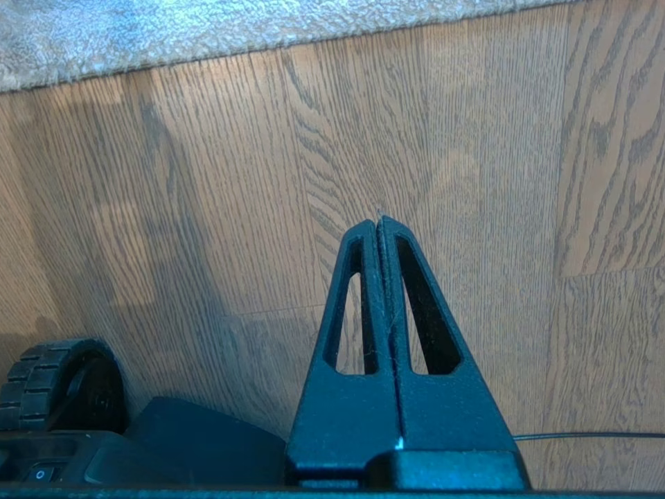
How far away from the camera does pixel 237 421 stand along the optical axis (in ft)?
1.78

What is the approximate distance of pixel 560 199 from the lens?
441mm

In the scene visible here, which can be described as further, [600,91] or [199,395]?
[199,395]

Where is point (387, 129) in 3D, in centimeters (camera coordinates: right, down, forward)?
(5.2, -11.3, 42.3)

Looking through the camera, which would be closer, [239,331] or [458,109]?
[458,109]

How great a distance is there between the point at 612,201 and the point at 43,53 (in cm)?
55.3

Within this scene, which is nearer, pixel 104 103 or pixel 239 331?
pixel 104 103

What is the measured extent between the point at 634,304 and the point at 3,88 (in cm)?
67.6

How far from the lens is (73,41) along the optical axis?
1.300 feet

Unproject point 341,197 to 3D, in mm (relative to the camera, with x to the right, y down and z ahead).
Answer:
(9, -53, 453)

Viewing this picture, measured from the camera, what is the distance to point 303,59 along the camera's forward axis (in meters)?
0.40

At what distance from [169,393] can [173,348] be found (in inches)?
2.79

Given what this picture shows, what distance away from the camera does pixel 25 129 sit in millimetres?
440

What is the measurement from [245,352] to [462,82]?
14.90 inches

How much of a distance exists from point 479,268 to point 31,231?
0.48 metres

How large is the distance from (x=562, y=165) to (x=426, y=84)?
156mm

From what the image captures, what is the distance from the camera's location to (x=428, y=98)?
40.9 centimetres

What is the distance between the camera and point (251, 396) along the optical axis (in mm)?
564

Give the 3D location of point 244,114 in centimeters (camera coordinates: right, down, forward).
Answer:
(-8.3, -12.8, 42.5)

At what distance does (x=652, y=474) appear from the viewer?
58.3 cm

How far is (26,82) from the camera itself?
1.353ft
